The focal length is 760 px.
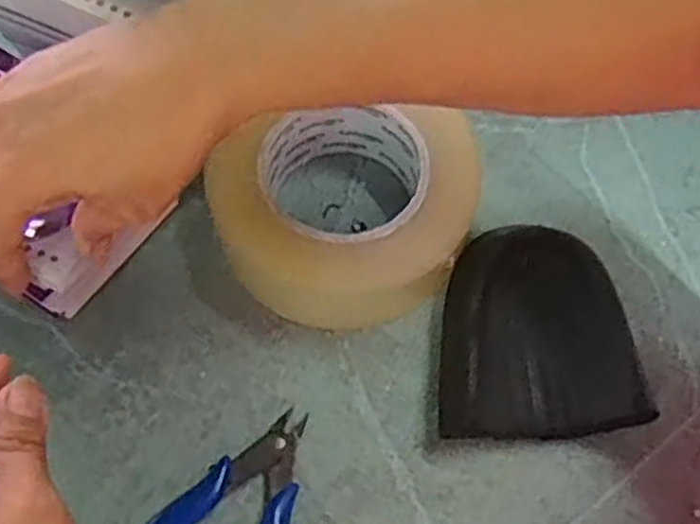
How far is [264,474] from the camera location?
35.2cm

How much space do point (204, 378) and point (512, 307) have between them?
15.4 centimetres

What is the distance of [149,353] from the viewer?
37.8 cm

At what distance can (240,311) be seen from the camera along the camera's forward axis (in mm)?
386

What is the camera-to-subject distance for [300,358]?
1.232 feet

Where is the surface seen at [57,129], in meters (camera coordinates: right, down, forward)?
(-0.094, -0.043, 0.249)

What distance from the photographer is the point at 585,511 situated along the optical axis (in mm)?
350

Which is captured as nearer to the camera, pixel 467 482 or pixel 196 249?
pixel 467 482

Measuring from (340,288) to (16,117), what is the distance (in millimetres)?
149

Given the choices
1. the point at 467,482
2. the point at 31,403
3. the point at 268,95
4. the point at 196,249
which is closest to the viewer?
the point at 268,95

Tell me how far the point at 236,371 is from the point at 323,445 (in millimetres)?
56

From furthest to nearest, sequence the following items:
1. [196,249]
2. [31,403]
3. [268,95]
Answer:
[196,249]
[31,403]
[268,95]

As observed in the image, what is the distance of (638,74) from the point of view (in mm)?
266

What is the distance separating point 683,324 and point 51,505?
0.306 m

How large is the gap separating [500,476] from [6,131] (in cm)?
25.4

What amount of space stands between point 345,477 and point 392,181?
160mm

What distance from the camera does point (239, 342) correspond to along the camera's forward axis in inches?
14.94

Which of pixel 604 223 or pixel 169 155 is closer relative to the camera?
pixel 169 155

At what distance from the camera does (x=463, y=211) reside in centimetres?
36.1

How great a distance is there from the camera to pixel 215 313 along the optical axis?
386 mm

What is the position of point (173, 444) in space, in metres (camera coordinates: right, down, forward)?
(-0.082, 0.085, 0.358)

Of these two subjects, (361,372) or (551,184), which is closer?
(361,372)

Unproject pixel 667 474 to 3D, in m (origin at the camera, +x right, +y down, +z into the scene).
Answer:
(0.152, 0.102, 0.358)
